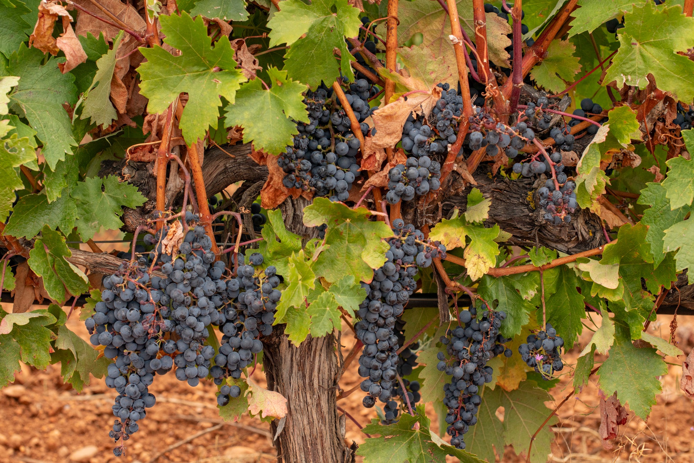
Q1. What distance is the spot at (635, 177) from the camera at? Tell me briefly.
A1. It's roughly 1.11 m from the lens.

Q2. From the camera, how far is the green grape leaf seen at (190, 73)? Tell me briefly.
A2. That's 0.86 m.

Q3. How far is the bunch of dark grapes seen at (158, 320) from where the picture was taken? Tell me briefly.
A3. It's roughly 0.87 m from the lens.

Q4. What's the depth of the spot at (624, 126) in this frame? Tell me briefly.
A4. Approximately 0.89 m.

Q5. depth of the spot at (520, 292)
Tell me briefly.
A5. I'd estimate 0.97 m.

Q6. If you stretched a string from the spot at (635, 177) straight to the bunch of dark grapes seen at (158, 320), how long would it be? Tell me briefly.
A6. Roughly 0.68 m in a straight line.

